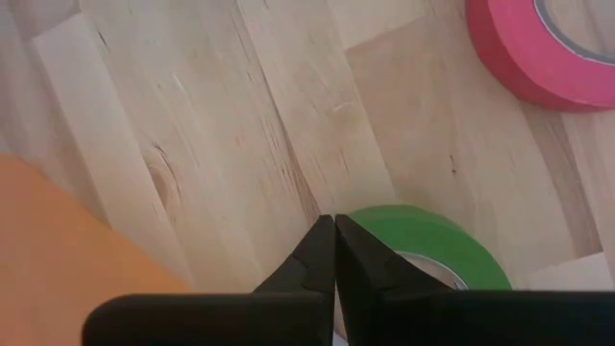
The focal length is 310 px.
### Which side of the gripper, left or right, faces toward the green tape roll at (415, 231) in the camera image?
right

### If every pixel's y is replaced by the image height minus y, which side of the pink tape roll at (558, 76) does the green tape roll at (415, 231) land on, left or right?
left

### Using screen coordinates where y increases downward, is the dy needed to move a cursor from the green tape roll at (415, 231) to the pink tape roll at (558, 76) negative or positive?
negative

